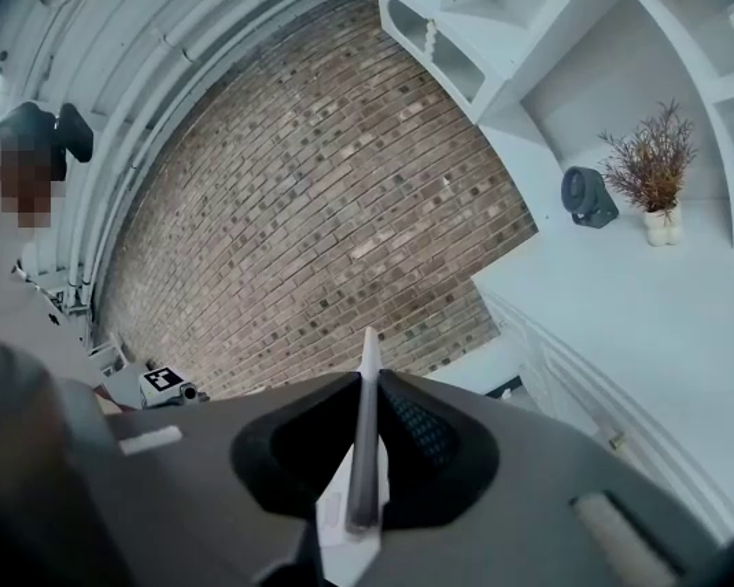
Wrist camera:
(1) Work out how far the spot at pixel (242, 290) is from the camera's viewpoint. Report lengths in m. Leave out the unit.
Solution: 1.09
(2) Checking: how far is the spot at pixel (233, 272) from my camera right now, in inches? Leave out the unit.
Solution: 42
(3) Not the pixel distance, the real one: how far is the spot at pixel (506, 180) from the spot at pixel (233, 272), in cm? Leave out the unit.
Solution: 148
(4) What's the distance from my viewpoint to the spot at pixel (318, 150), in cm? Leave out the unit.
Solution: 83
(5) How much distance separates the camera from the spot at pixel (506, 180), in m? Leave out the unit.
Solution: 0.75
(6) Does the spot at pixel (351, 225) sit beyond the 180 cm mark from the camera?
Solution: Nope.
